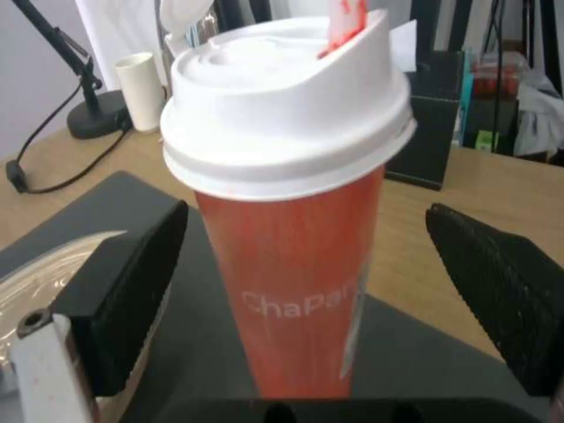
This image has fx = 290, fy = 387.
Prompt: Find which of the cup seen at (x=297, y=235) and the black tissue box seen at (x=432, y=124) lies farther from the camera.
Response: The black tissue box

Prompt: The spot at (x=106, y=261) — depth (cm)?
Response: Roughly 8.5 cm

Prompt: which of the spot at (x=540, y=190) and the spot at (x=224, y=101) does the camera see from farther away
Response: The spot at (x=540, y=190)

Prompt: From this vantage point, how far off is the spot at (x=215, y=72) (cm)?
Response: Roughly 9.1 cm

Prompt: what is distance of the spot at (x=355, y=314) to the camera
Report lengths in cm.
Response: Roughly 13.0 cm

